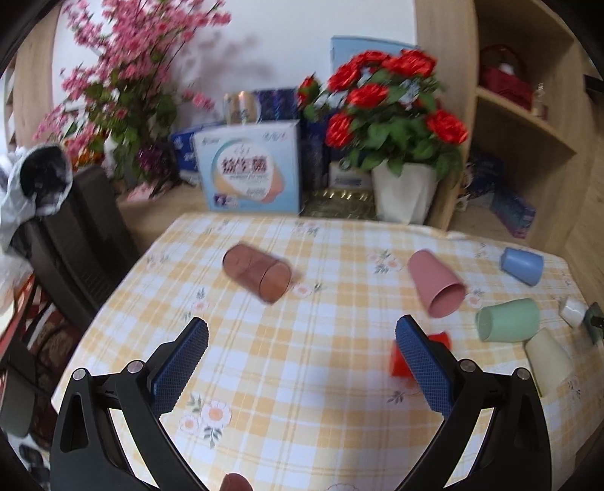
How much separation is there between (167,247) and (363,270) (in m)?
0.42

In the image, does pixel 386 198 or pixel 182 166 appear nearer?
pixel 386 198

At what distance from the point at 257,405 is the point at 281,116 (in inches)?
25.04

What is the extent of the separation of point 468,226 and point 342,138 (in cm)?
47.4

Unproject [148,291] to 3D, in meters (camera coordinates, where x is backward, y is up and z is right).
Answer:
(-0.361, -0.076, -0.281)

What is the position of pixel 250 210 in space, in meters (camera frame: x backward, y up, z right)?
(-0.627, 0.113, -0.139)

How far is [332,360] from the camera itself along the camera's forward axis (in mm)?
271

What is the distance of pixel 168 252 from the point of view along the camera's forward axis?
1.481 feet

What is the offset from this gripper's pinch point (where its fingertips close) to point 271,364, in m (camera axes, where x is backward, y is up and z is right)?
(-0.137, -0.109, -0.036)

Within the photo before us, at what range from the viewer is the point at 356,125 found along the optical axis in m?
0.35

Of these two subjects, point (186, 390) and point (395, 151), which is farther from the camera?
point (395, 151)

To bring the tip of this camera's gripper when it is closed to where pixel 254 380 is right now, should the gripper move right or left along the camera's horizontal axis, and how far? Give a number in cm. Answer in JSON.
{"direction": "left", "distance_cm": 5.6}

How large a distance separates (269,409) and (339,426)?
0.269 feet

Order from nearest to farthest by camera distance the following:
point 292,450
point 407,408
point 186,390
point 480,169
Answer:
point 292,450, point 407,408, point 186,390, point 480,169

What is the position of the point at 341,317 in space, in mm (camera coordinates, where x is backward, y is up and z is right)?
(-324, -95, 59)

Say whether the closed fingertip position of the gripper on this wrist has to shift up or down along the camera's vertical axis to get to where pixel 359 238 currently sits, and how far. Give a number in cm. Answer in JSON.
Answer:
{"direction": "up", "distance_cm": 6.0}

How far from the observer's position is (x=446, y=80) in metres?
0.34

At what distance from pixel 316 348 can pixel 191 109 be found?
3.044 ft

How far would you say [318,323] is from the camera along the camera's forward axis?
31.8 centimetres

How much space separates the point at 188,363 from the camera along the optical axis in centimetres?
8.4

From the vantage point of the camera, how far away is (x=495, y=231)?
0.54 metres

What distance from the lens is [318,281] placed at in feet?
1.25

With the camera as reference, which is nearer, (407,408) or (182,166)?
(407,408)

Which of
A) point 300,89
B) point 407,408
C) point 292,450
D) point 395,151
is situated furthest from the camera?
point 300,89

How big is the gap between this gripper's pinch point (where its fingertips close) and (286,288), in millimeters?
233

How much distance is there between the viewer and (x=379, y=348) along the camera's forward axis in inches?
11.03

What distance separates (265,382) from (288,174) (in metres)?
0.46
